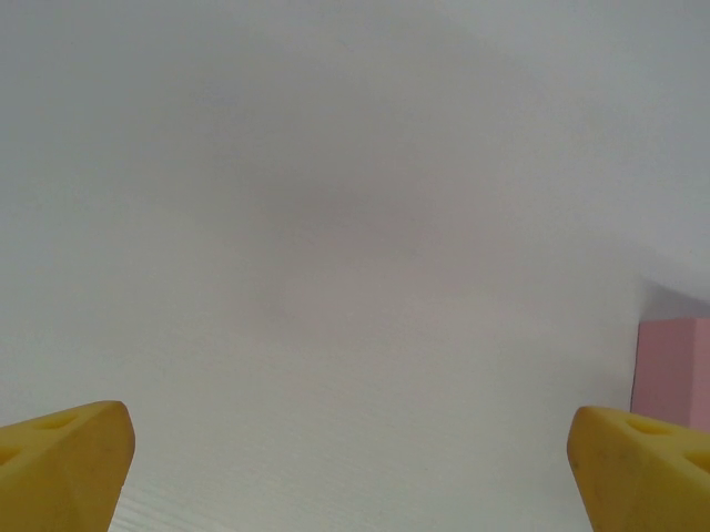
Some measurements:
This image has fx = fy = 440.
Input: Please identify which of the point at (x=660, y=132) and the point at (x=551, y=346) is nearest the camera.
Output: the point at (x=551, y=346)
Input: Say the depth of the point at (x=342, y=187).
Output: 25.9 cm
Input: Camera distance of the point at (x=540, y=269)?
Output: 28.5 cm
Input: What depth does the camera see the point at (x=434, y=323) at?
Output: 25.9 cm
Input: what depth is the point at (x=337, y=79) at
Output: 27.0 cm
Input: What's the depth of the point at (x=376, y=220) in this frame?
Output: 26.1 cm
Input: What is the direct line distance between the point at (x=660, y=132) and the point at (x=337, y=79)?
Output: 25.6 cm
